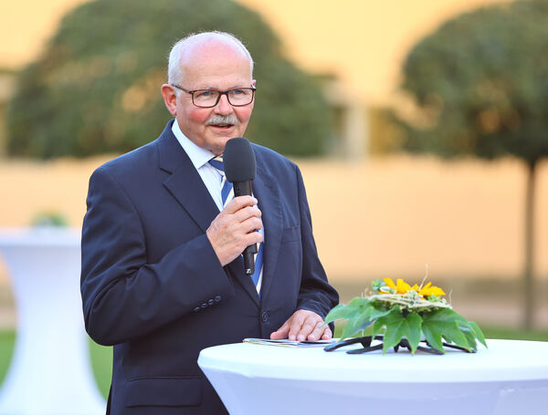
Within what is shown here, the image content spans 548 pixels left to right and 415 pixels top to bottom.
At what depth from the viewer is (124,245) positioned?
16.7ft

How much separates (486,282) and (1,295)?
10.3 metres

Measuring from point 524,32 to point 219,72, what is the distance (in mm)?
16007

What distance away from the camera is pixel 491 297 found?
1452 inches

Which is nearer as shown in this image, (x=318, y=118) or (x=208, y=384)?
(x=208, y=384)

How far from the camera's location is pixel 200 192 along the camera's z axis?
5422mm

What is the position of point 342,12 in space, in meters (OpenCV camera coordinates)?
(1.52, -4.38, 41.62)

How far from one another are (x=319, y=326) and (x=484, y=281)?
33.2 metres

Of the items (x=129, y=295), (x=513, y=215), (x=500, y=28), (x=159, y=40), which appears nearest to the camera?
(x=129, y=295)

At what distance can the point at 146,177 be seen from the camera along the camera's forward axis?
5.42 meters

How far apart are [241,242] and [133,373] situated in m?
0.63

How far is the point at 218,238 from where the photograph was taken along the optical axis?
4965 mm

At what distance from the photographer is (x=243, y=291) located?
17.6 feet

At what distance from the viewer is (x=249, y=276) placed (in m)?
5.40

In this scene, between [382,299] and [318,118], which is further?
[318,118]

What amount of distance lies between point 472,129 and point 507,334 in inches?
95.3

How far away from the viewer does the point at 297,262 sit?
5.80 meters

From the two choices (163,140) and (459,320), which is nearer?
(459,320)

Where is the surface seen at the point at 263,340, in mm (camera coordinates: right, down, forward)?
(-28, 357, 4977)

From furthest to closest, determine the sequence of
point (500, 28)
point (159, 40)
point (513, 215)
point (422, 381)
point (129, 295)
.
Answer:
1. point (513, 215)
2. point (159, 40)
3. point (500, 28)
4. point (129, 295)
5. point (422, 381)

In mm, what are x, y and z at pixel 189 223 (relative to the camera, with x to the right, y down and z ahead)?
(-243, 45, 5336)

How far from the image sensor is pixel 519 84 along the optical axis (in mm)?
20672

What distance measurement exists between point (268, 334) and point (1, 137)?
34311 millimetres
